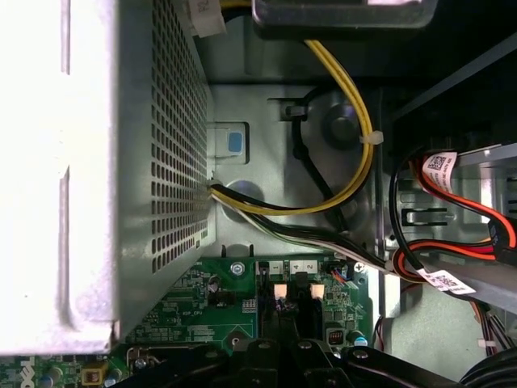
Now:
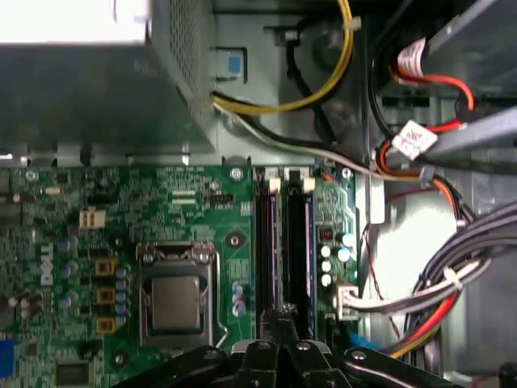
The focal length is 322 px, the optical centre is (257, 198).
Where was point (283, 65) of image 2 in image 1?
[288, 141]
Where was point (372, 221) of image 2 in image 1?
[386, 316]
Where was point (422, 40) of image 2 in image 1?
[453, 153]
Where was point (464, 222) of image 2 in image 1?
[495, 344]
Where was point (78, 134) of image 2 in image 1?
hidden
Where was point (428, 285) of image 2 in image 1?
out of view
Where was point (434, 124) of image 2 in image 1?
[455, 207]
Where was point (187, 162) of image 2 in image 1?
hidden
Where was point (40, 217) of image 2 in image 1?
hidden
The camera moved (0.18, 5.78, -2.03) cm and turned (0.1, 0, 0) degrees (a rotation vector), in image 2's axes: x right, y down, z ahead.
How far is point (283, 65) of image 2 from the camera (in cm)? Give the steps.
Match in image 1: (288, 141)
Lens distortion: small
With the camera's turn undone = (288, 141) rotated by (-0.1, 0, 0) degrees = (288, 142)
Disparity in y = 142 - 65 = 77 px
Pixels from centre = 142 - 198 = -56 px
Depth = (focal length × move down - pixels from centre × move ahead) / disparity = (322 × 5.78 - (-56) × (-2.03)) / 77 = (1861.16 - 113.68) / 77 = 1747.48 / 77 = 22.7 cm
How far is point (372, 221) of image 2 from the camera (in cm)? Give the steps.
Match in image 1: (386, 316)
Lens distortion: small
With the camera's turn undone = (386, 316) rotated by (-0.1, 0, 0) degrees = (386, 317)
Disparity in y = 317 - 221 = 96 px
Pixels from centre = 317 - 198 = 119 px
Depth = (focal length × move down - pixels from centre × move ahead) / disparity = (322 × 5.78 - 119 × (-2.03)) / 96 = (1861.16 - (-241.57)) / 96 = 2102.73 / 96 = 21.9 cm
